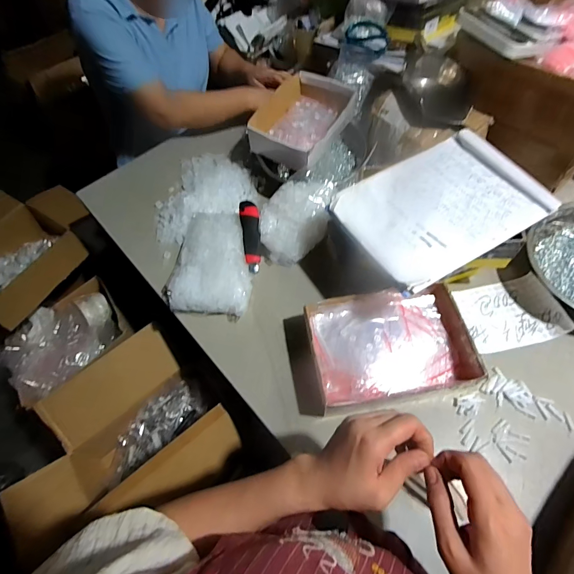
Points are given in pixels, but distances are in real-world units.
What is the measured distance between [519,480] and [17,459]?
4.756ft

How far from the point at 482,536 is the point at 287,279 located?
47.6 centimetres

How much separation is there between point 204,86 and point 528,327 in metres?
1.080

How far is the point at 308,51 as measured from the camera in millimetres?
1030

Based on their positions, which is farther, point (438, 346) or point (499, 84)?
point (499, 84)

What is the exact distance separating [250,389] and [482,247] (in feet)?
1.436

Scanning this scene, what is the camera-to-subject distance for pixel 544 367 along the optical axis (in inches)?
23.87

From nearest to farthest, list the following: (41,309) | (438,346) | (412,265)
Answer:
(412,265), (438,346), (41,309)

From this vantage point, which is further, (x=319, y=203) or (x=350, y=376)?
(x=319, y=203)

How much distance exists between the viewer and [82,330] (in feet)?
3.284

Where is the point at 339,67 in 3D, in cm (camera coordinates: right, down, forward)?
(12.3, -52.1, 84.4)

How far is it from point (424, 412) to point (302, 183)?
486 mm

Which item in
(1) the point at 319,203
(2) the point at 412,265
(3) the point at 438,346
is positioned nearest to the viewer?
(2) the point at 412,265

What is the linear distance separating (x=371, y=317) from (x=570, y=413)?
342 millimetres

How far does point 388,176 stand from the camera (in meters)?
0.621

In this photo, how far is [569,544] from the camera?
454 millimetres

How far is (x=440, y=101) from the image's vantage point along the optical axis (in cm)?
68.4

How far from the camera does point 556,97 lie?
625 mm

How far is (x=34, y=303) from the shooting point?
3.087ft

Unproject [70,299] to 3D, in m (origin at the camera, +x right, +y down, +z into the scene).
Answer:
(-0.624, 0.036, 1.027)

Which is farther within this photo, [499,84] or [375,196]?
[499,84]

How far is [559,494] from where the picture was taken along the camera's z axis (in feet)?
1.687

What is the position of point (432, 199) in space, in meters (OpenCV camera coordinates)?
(0.241, -0.144, 0.589)
